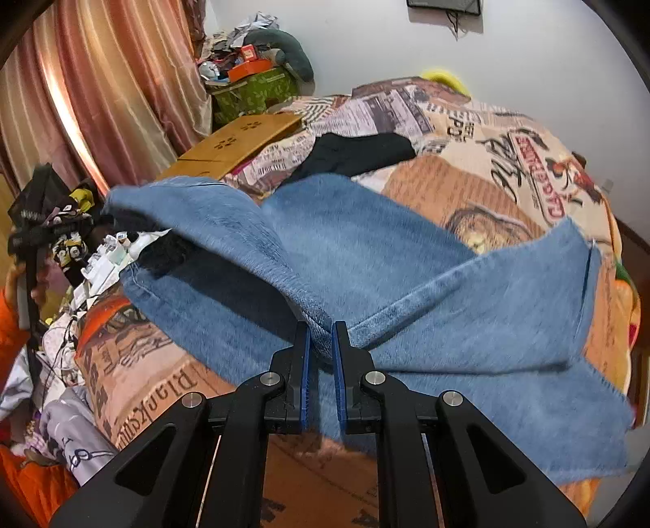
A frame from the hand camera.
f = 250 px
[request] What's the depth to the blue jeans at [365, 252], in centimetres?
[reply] 20.9 cm
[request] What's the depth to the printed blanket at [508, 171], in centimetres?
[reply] 30.8 cm
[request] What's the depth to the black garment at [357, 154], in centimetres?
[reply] 47.4 cm
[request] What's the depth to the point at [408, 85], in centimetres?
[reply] 57.2 cm
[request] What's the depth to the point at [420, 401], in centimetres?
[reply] 6.6 cm
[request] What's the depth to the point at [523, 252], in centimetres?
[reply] 19.1 cm
